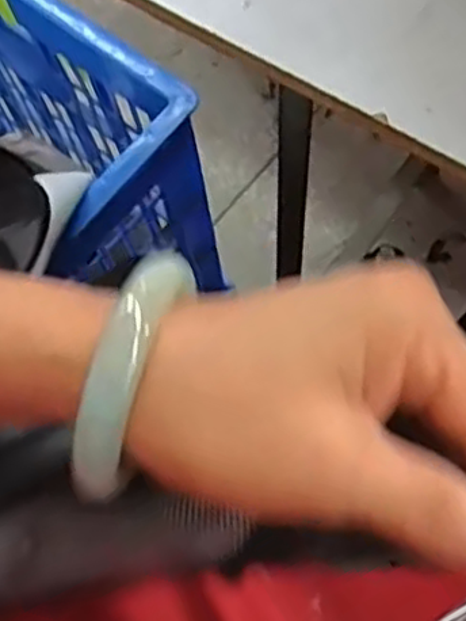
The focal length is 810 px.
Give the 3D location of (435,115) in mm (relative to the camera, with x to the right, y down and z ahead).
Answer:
(105, -100, 414)

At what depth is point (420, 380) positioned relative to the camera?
7.97 inches

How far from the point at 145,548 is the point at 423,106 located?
0.280 m

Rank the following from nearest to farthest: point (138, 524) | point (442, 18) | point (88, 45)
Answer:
point (138, 524) < point (442, 18) < point (88, 45)

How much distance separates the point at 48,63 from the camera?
936 millimetres

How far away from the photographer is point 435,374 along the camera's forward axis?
202 mm

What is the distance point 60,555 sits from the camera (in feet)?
0.794

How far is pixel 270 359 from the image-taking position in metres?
0.200

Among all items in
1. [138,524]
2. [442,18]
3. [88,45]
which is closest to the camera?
[138,524]

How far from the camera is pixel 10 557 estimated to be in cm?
24.8

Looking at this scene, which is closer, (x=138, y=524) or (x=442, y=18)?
(x=138, y=524)

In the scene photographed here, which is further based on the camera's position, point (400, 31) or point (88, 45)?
point (88, 45)

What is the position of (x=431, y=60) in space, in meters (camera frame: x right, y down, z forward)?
(0.105, -0.131, 0.426)

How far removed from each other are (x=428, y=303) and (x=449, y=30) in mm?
276

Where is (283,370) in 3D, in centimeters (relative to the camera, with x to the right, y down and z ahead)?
(1.3, 1.5, 19.9)

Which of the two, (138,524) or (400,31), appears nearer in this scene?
(138,524)

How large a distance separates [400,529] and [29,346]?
0.353 feet

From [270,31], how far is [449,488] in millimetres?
319

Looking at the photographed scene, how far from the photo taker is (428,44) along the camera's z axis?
0.430 metres

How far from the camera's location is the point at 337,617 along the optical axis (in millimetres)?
447

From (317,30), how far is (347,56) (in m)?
0.026

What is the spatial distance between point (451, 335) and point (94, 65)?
2.382ft

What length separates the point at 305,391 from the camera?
0.646ft
